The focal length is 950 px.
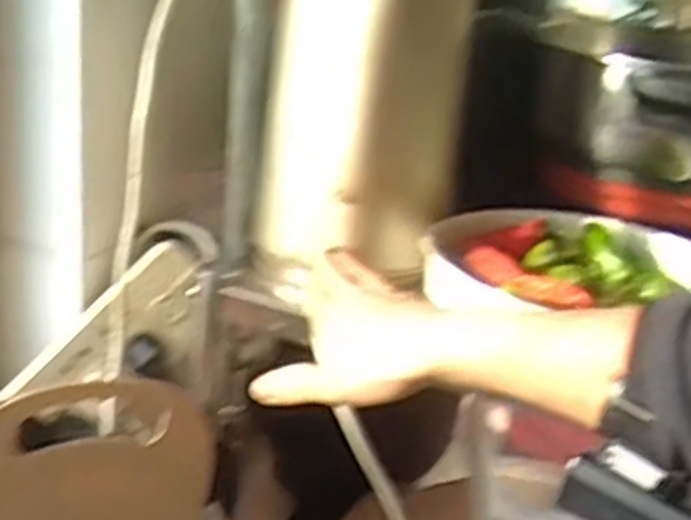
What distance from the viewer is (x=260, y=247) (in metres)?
0.749

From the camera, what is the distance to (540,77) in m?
0.688

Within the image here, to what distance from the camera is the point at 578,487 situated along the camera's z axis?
0.475 metres

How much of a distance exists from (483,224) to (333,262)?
0.127 m

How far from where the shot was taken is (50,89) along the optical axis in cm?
71.5

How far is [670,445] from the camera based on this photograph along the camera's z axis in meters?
0.422

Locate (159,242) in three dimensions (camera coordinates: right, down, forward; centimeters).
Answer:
(-15.5, -1.4, 77.9)

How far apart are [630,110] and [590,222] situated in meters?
0.090

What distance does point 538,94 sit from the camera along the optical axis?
2.296 ft

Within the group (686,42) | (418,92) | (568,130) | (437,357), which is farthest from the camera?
(686,42)

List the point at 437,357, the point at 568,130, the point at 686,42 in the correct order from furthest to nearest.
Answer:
the point at 686,42
the point at 568,130
the point at 437,357

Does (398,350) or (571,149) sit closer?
(398,350)

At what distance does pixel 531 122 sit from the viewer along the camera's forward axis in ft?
2.370

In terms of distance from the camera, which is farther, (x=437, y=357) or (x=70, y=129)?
(x=70, y=129)

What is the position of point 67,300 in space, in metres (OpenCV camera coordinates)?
(-0.227, 0.033, 0.766)

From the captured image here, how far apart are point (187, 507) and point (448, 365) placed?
0.978 ft

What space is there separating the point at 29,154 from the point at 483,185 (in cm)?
36.8

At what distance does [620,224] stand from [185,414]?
346 millimetres

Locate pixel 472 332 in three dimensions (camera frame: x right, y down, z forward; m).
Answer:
(0.065, 0.037, 0.495)

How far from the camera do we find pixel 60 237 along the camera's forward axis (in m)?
0.750

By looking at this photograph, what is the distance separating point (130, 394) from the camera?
66.6cm

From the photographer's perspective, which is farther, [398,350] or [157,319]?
[157,319]

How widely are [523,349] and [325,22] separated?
0.983 feet
